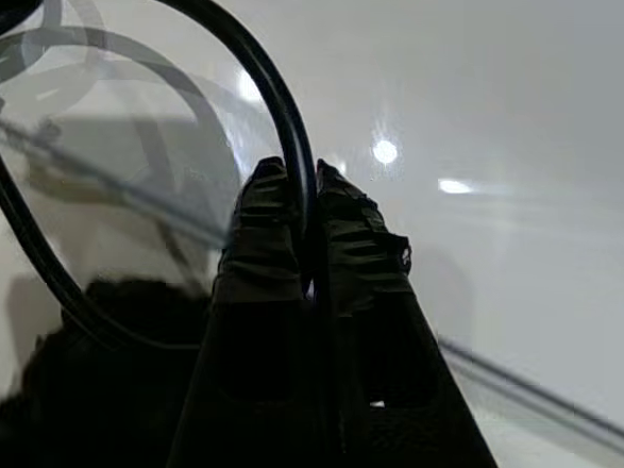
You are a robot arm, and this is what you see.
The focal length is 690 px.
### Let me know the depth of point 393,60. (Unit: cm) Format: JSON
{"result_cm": 19.2}

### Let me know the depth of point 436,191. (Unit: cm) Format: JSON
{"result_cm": 19.7}

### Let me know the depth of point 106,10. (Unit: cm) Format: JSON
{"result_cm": 17.0}

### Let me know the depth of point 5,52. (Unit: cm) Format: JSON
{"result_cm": 16.6}

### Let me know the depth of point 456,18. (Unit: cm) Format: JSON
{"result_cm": 19.5}

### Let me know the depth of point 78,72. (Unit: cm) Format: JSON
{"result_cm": 17.0}

